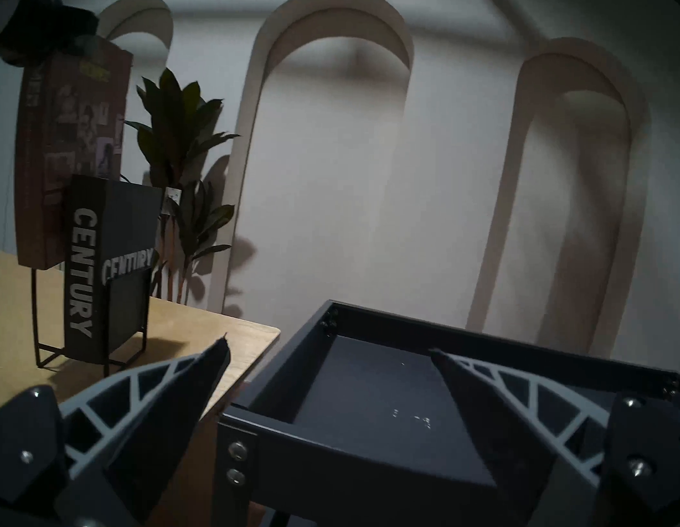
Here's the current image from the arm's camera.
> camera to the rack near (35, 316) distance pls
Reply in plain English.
About 0.33 m.
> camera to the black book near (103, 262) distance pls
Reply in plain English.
About 0.33 m.
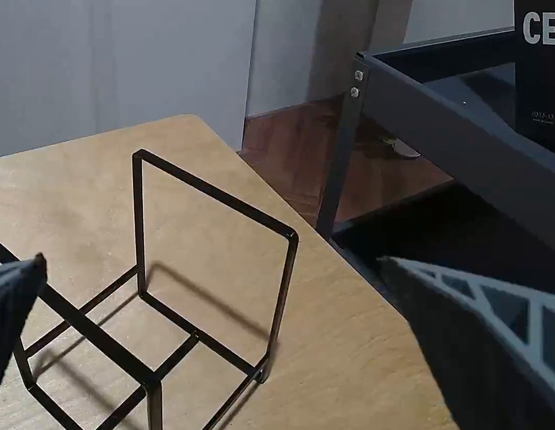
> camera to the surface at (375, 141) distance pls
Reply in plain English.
About 2.07 m.
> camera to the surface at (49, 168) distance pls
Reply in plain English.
About 0.50 m.
